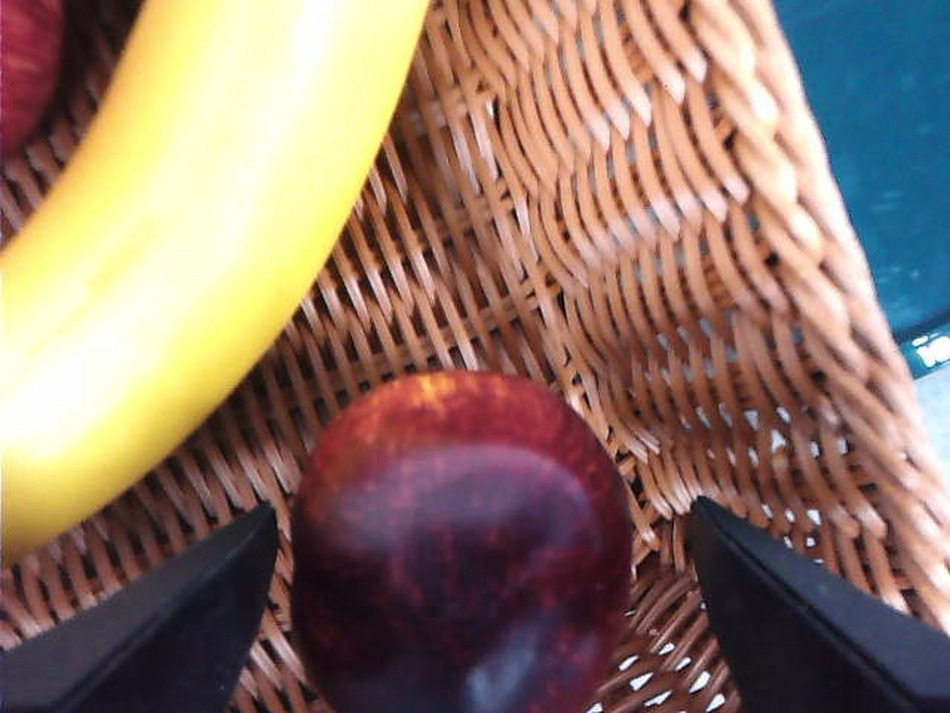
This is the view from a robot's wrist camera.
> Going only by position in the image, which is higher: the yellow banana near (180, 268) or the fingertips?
the yellow banana near (180, 268)
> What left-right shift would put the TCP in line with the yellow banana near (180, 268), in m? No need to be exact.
left by 0.05
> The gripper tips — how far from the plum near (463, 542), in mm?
31
